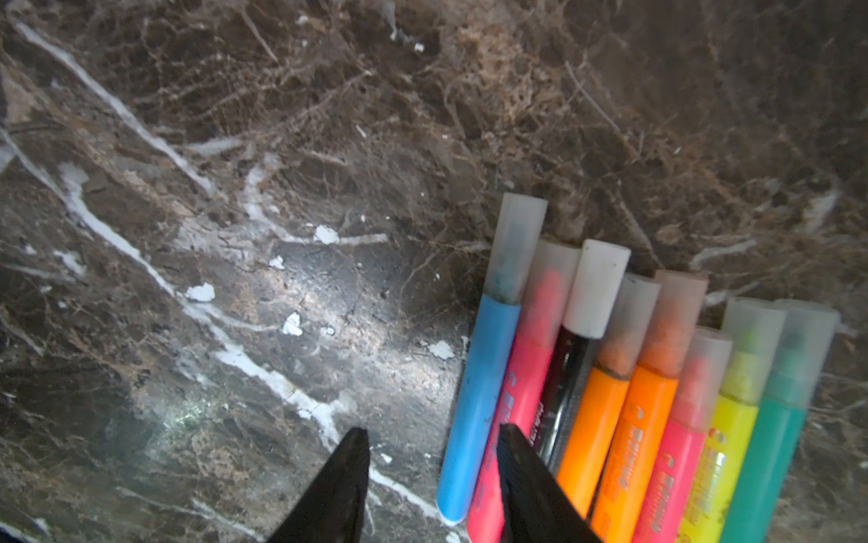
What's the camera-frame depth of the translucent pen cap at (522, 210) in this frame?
In this image, the depth of the translucent pen cap at (522, 210) is roughly 4 inches.
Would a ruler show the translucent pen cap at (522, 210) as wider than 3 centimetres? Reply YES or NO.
NO
